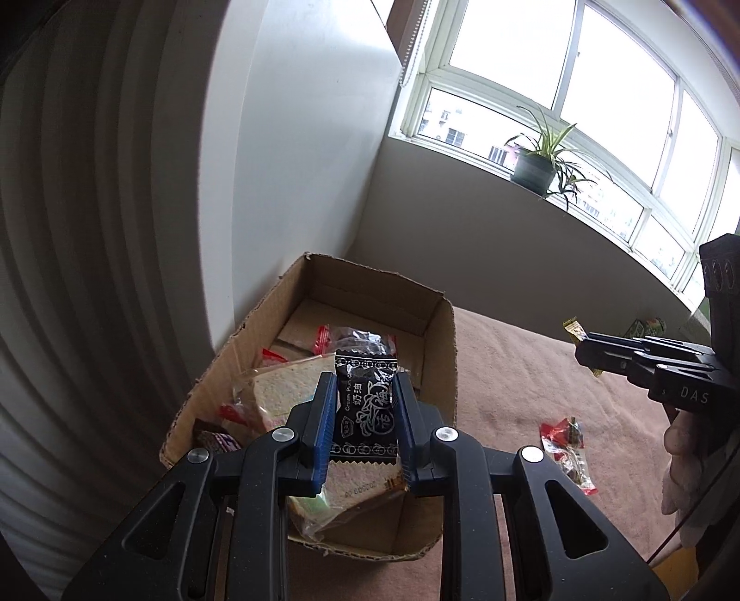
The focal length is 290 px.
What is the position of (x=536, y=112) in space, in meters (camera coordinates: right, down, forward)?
(0.867, -0.989, 0.986)

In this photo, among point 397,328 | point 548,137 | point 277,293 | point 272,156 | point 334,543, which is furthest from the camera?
point 548,137

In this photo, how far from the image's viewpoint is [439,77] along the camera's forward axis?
1008 millimetres

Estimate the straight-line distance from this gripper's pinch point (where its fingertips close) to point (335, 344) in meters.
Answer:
0.13

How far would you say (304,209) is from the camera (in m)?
0.31

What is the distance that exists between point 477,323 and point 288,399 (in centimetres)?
30.7

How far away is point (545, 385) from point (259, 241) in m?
0.38

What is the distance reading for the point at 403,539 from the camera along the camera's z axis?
14.7 cm

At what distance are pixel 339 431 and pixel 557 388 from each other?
35.2 centimetres

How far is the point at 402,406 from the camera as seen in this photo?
3.72 inches

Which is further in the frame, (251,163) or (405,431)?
(251,163)

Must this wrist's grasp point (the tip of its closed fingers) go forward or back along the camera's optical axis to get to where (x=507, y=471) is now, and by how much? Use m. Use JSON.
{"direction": "back", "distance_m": 0.068}

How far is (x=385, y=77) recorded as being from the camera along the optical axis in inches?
16.03

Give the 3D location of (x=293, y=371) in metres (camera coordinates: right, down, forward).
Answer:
(-0.047, 0.042, 0.182)

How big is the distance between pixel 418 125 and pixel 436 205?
2.617 feet

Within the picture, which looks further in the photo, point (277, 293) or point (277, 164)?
point (277, 293)

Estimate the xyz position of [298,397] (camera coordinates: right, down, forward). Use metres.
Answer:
(-0.042, 0.057, 0.173)

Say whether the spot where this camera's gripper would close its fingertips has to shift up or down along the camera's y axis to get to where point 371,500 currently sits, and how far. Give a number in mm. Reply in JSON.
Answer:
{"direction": "down", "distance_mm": 85}

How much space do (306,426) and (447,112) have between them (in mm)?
1537

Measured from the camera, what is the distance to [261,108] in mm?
140

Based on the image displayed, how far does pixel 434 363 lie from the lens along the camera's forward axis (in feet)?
0.88

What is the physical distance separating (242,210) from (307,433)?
0.16m

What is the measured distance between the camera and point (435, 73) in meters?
1.00

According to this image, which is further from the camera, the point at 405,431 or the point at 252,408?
the point at 252,408

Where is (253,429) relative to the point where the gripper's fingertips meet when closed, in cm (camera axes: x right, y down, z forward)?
(-7.3, 4.5, 3.4)

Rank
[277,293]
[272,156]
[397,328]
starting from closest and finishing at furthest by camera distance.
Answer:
[272,156]
[277,293]
[397,328]

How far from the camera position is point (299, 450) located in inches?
2.99
